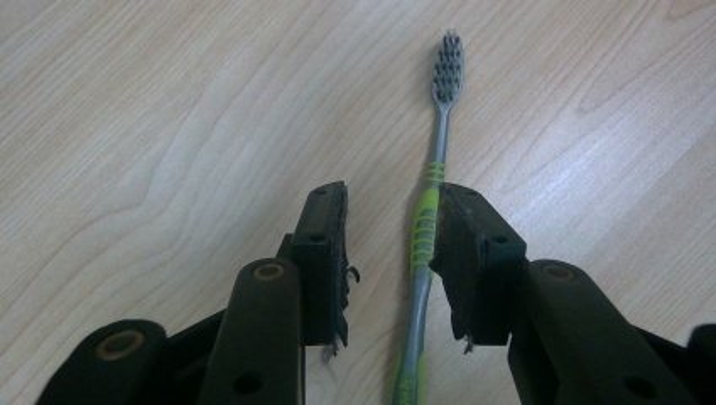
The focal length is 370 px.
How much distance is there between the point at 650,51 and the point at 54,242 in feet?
0.949

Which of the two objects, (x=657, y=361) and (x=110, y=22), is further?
(x=110, y=22)

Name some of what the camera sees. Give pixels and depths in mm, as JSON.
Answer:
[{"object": "green-and-grey plastic toothbrush", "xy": [426, 228], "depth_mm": 155}]

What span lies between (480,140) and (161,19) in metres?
0.159

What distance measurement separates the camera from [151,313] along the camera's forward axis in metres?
0.169

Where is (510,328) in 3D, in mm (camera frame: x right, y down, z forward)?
(32, 26, 76)

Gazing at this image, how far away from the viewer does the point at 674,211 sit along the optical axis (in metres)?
0.163

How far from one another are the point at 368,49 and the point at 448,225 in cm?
10.6

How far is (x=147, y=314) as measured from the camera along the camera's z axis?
16.9 cm

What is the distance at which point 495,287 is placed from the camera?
0.076 m

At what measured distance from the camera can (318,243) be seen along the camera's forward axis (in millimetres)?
77

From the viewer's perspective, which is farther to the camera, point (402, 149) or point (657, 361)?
point (402, 149)

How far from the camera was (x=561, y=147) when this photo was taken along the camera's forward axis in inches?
6.49

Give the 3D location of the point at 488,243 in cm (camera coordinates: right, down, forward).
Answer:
(2.7, 0.9, 7.4)

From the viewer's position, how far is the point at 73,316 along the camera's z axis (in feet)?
0.557

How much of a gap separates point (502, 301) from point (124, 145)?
0.175 metres

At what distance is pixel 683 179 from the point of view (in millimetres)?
163
